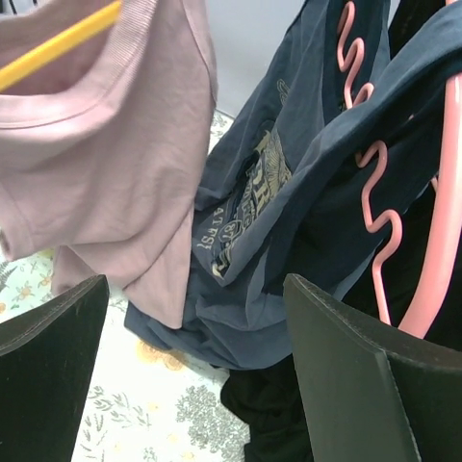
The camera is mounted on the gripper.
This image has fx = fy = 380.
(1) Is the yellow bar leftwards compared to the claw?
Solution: Yes.
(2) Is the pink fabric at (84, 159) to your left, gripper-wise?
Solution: Yes.
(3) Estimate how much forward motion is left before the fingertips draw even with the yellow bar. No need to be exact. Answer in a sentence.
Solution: For the fingertips to be even with the yellow bar, the arm must advance 22cm.
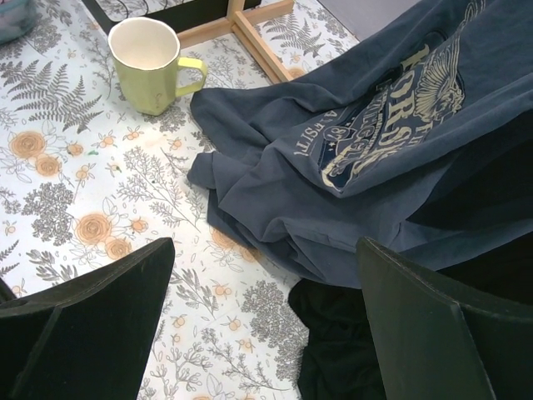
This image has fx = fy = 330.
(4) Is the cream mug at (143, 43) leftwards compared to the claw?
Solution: Yes.
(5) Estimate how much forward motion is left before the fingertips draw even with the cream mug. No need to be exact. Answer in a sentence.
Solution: For the fingertips to be even with the cream mug, the arm must advance 34cm.
